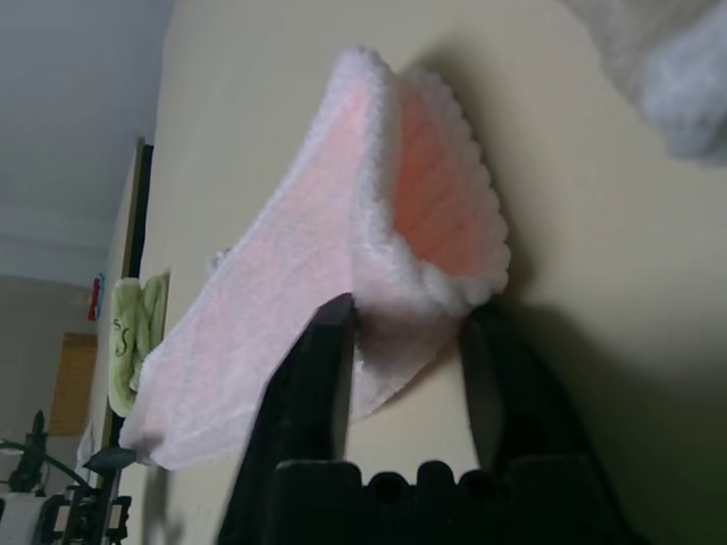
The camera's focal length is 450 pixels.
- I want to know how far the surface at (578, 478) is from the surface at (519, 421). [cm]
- It's about 1.4 cm.
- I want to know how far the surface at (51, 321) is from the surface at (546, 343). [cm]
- It's about 272.2 cm.
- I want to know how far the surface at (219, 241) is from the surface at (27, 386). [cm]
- It's about 228.9 cm.
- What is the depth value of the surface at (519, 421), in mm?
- 77 mm from the camera.
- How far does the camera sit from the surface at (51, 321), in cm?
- It's 228.3 cm away.
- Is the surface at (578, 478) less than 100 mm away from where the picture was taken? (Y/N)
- Y
